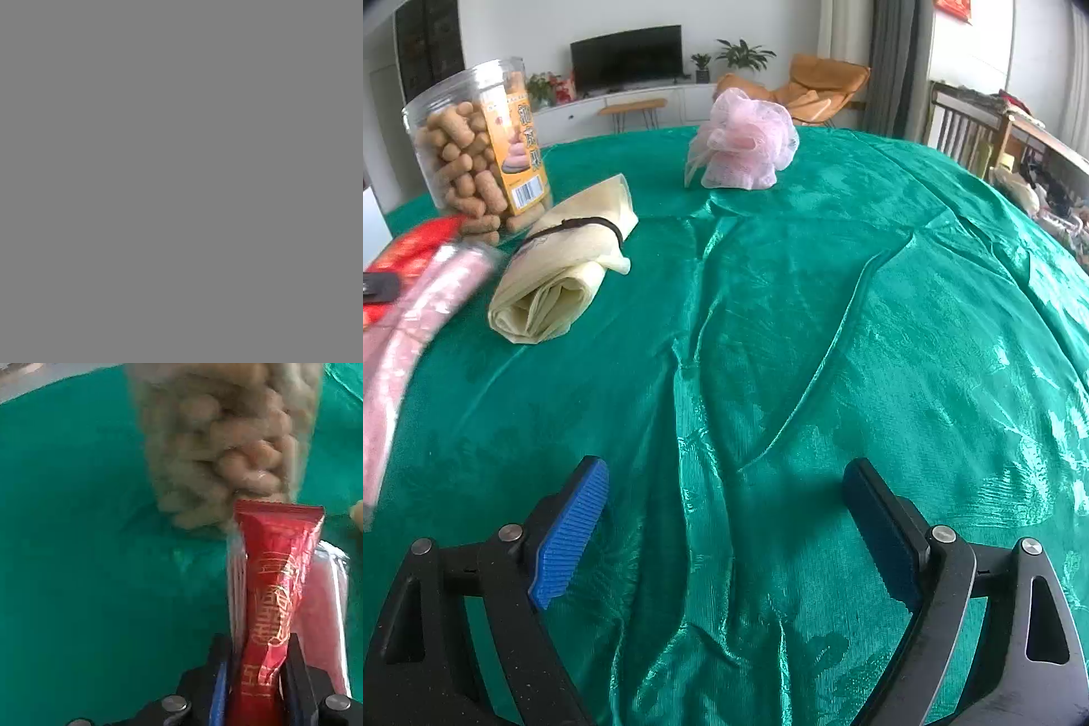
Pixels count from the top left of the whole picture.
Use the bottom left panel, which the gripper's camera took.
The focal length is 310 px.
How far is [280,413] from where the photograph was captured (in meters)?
0.140

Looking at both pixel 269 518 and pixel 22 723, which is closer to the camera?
pixel 269 518

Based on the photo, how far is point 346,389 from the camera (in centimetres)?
33.3

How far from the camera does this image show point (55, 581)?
0.677 ft

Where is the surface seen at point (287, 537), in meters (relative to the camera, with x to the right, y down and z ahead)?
(0.038, -0.003, 0.108)

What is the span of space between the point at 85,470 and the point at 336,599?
0.234 metres

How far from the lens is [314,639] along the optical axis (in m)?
0.120

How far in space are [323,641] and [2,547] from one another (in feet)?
0.799

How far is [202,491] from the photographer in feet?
0.597

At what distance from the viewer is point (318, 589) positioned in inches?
5.10

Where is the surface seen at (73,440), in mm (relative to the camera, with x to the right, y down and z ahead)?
(-117, -107, 304)

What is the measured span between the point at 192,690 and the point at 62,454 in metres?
0.278

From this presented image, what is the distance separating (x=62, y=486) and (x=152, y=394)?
0.147 metres

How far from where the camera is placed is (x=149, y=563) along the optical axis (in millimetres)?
205

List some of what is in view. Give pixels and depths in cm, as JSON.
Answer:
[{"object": "long pink packet", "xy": [323, 616], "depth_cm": 12.3}]

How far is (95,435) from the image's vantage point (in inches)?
12.01

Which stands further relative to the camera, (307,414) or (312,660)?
(307,414)

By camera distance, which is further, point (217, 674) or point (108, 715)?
point (108, 715)
